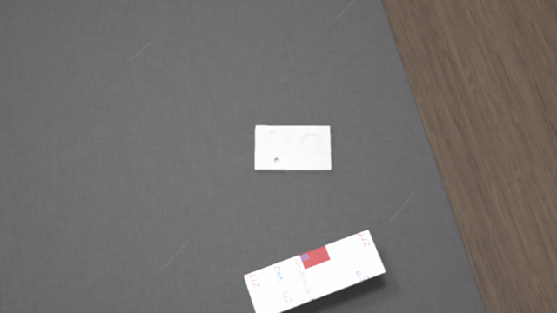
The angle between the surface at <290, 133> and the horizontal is 0 deg.
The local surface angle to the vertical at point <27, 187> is 90 deg.
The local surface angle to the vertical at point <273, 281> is 90 deg.
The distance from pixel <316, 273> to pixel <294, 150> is 18 cm.
